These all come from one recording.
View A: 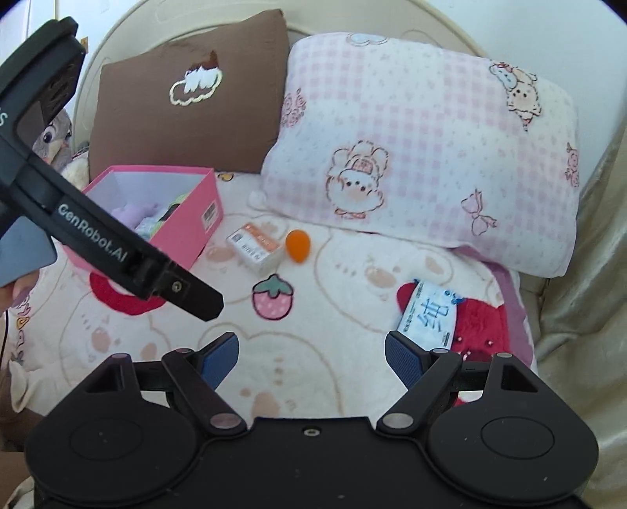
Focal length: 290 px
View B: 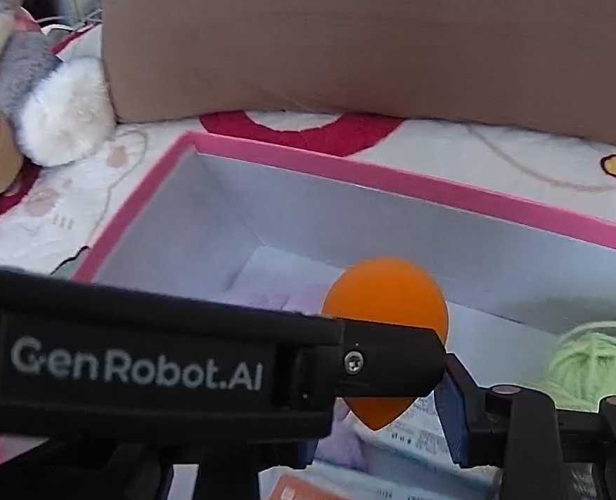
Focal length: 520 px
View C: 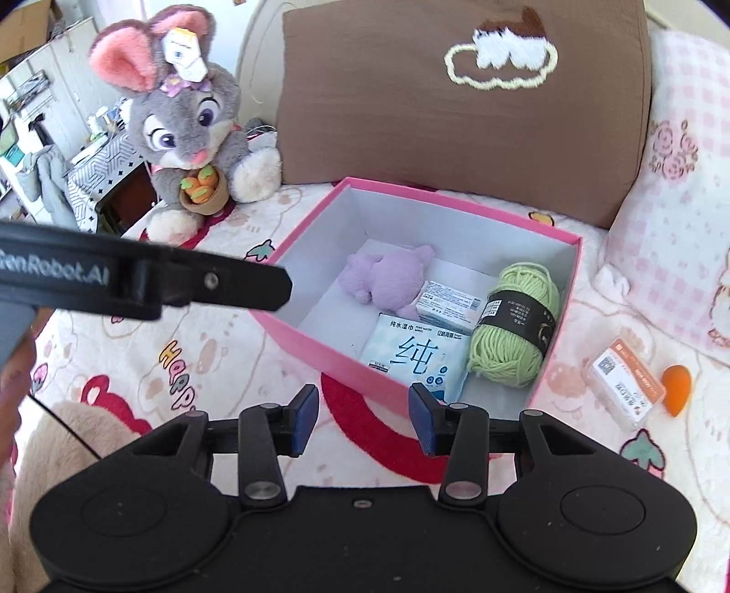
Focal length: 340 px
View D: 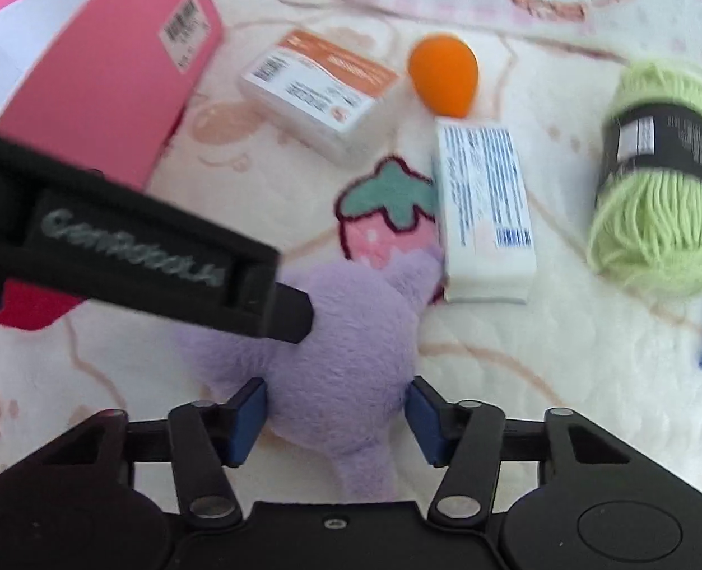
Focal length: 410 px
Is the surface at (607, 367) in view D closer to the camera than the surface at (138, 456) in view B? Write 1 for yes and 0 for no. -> 0
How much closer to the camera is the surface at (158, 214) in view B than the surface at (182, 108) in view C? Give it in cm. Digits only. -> 10.8
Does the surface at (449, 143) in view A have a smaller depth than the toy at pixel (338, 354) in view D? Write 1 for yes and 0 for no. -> 0
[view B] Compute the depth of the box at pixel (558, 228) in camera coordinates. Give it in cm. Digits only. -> 18.7
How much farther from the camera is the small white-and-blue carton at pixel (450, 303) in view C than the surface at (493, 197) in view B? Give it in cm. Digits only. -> 16.4
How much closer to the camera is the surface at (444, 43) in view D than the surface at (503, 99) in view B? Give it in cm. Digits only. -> 11.3
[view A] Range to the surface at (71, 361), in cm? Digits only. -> 31.3
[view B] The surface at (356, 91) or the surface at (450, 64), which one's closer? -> surface at (450, 64)
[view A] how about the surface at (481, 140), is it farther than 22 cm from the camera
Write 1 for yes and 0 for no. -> 1
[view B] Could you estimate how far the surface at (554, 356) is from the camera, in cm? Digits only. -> 19.3
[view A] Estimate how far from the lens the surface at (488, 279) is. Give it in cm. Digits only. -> 41.6
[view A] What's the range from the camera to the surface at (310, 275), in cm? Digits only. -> 43.5
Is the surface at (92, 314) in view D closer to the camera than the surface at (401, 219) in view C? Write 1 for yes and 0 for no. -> 1
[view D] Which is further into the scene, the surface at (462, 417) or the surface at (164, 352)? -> surface at (164, 352)
